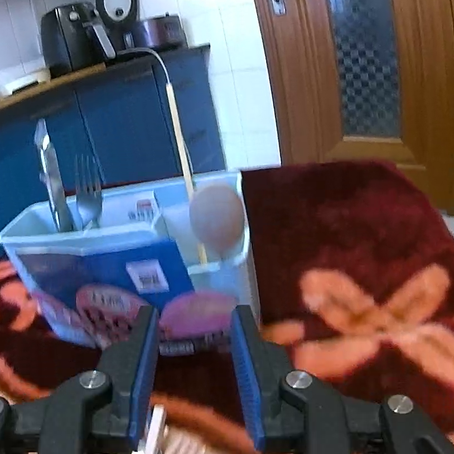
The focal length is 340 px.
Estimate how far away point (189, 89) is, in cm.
134.8
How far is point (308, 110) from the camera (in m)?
1.314
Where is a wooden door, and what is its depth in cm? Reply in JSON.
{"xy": [353, 9], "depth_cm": 99.1}
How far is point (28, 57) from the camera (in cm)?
118.5
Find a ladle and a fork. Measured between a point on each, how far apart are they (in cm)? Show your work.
Ladle: pixel (217, 218), depth ≈ 16.8 cm
Fork: pixel (87, 193), depth ≈ 26.7 cm
Difference in the image plane ≈ 10.0 cm
Depth difference = 26.7 − 16.8 = 9.9 cm
Straight-line distance = √(difference in the image plane² + depth difference²) = √(10.0² + 9.9²) = 14.1 cm
